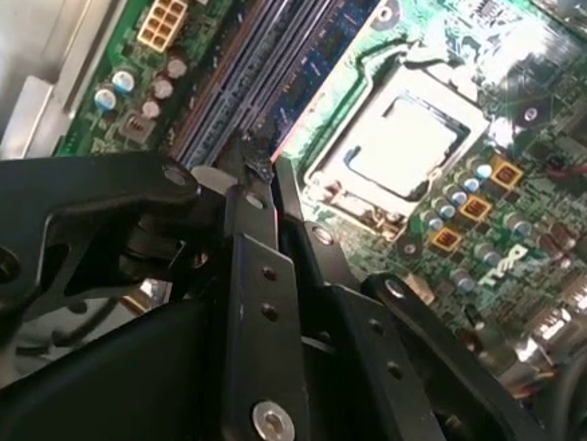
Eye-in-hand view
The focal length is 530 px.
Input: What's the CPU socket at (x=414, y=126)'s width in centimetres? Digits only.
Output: 6.6
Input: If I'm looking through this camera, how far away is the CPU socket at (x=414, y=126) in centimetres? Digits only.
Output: 20.7
